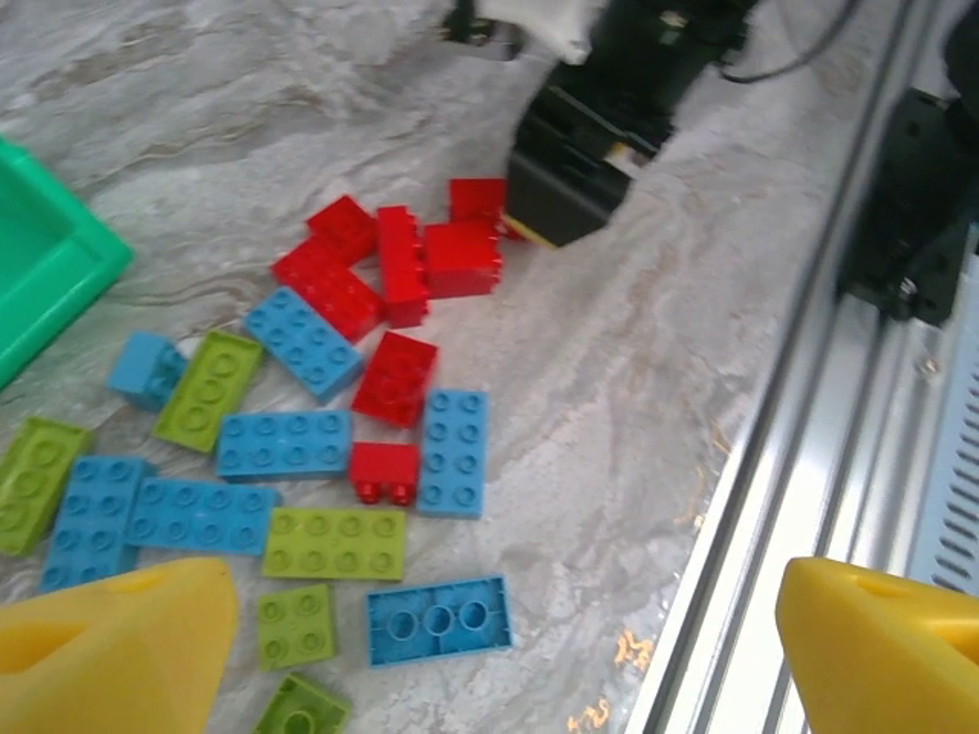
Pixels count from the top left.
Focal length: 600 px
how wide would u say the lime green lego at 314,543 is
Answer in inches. 1.2 inches
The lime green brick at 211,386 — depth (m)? 0.319 metres
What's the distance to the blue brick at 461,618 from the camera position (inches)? 10.5 inches
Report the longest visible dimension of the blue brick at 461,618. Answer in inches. 2.5 inches
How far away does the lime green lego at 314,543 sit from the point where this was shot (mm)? 280 millimetres
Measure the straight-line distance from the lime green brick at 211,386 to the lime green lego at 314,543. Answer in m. 0.106 metres
